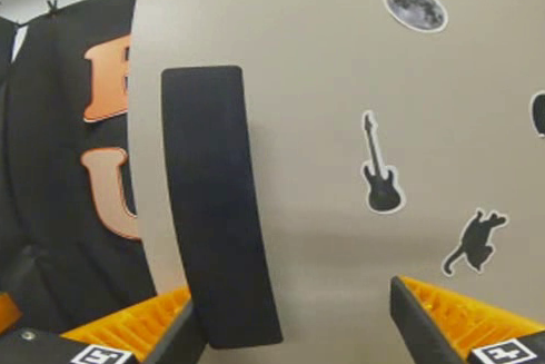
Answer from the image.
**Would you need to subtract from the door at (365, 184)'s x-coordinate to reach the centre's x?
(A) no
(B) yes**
B

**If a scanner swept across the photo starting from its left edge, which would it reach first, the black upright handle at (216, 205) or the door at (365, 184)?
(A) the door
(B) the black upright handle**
B

